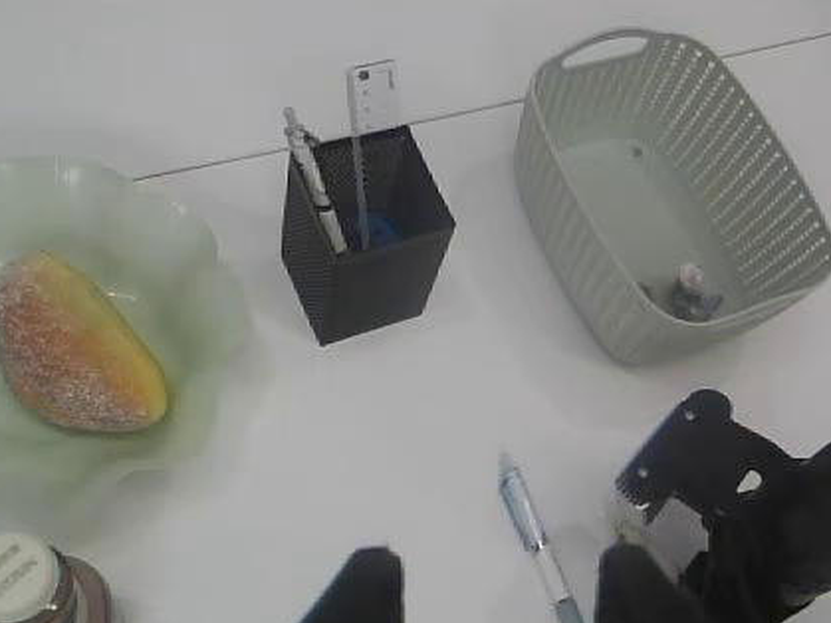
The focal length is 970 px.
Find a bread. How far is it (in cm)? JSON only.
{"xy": [74, 362], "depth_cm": 51.0}
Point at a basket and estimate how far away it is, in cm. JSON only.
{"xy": [651, 165], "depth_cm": 74.8}
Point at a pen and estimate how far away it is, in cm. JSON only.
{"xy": [518, 502], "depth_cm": 59.5}
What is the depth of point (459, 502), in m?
0.59
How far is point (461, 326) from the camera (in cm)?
65.1
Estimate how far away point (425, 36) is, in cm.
75.5
